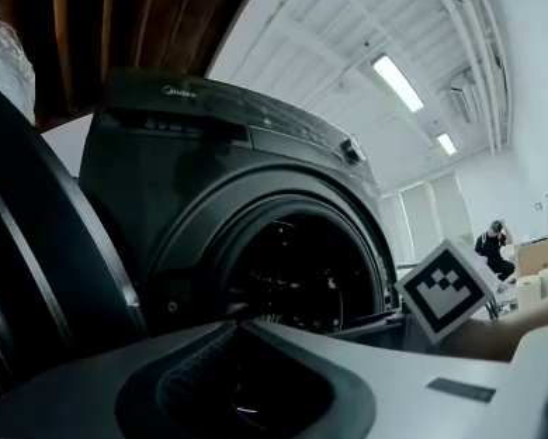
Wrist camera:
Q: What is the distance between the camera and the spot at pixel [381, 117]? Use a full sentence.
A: The camera is separated from the spot at pixel [381, 117] by 306.4 centimeters.
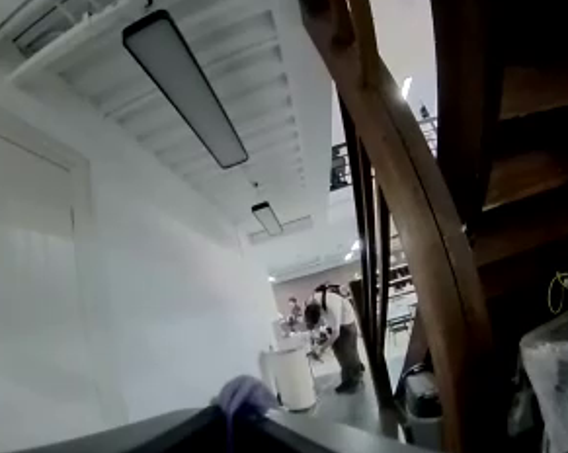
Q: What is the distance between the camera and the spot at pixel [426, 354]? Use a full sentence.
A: The camera is separated from the spot at pixel [426, 354] by 136.0 centimeters.
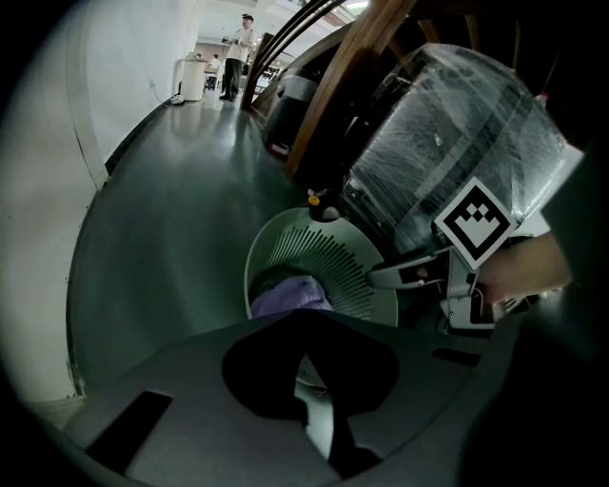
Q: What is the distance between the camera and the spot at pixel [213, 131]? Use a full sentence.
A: The camera is separated from the spot at pixel [213, 131] by 98.8 centimeters.
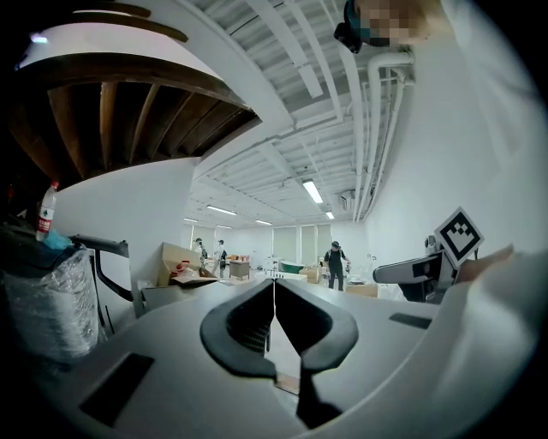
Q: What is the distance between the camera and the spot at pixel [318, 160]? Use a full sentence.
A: The camera is separated from the spot at pixel [318, 160] by 204.1 centimeters.
